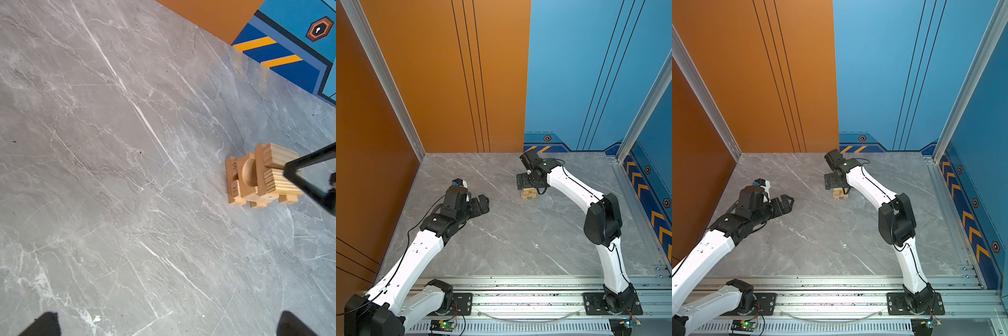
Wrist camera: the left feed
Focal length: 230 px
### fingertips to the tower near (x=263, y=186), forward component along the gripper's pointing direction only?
About 8.8 in.

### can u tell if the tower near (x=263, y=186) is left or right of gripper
The tower near (x=263, y=186)? right.

